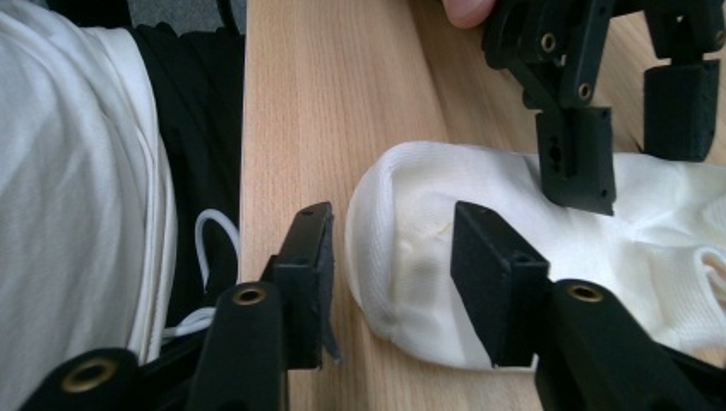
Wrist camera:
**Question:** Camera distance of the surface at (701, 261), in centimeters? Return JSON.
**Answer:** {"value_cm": 12}

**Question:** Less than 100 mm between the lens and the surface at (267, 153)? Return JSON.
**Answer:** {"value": false}

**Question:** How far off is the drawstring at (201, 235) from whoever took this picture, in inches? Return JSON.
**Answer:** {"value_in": 7}

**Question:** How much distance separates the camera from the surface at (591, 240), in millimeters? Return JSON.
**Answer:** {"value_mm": 138}

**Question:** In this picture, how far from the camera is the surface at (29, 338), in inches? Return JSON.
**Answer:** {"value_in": 4}

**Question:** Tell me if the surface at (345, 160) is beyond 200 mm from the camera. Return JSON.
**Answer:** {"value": false}

